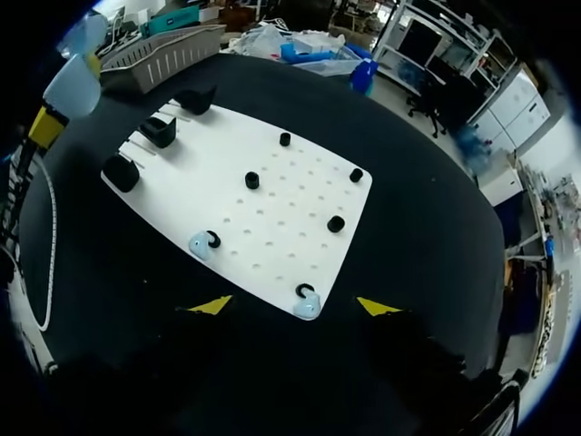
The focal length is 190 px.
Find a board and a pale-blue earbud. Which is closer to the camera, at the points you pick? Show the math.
Board: pixel (273, 194), depth ≈ 16.4 cm
Pale-blue earbud: pixel (308, 308), depth ≈ 10.6 cm
Depths: 10.6 < 16.4
Closer: pale-blue earbud
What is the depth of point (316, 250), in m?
0.15
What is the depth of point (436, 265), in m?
0.18
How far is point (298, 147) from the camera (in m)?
0.19
